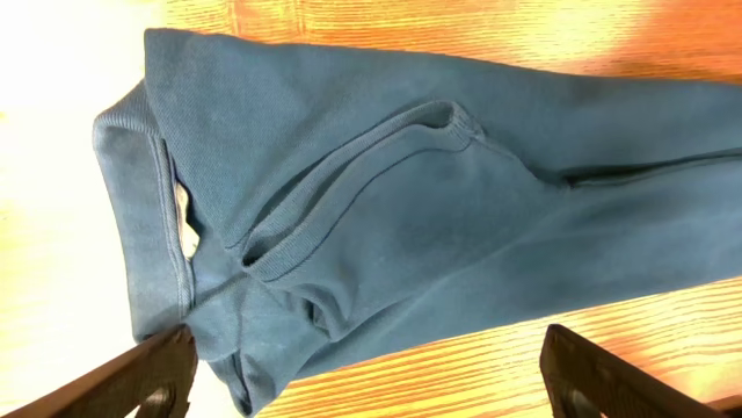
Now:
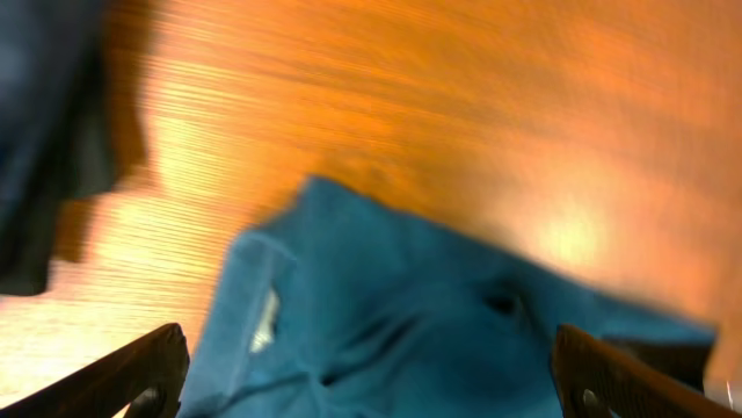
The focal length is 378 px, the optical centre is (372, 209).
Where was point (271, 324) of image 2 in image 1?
[189, 221]
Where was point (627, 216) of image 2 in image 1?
out of view
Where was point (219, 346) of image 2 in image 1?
[148, 258]
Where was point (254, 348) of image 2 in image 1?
[187, 252]
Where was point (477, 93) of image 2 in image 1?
out of view
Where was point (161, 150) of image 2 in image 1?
out of view
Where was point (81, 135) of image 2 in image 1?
out of view
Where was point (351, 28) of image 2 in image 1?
out of view
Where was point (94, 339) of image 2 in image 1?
[23, 285]
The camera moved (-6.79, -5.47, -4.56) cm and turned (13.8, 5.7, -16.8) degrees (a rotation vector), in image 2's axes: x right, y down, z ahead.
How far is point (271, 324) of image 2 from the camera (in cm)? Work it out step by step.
Same point in image 1: (189, 221)
Lens distortion: small
Without the rotation = (189, 221) rotated by (-13.8, -5.7, 16.8) degrees = (127, 252)
Shift in x = 127 - 271 = -144 px
Pixels from centre = 127 - 372 = -245 px
Depth = (focal length * move right - pixels from centre * move ahead) / shift = (378 * (-6.79) - (-245) * (-4.56)) / (-144) = (-2566.62 - 1117.2) / (-144) = -3683.82 / (-144) = 25.6 cm
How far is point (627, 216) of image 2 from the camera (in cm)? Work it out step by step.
Same point in image 1: out of view, so can't triangulate
Depth ≈ 32.2 cm
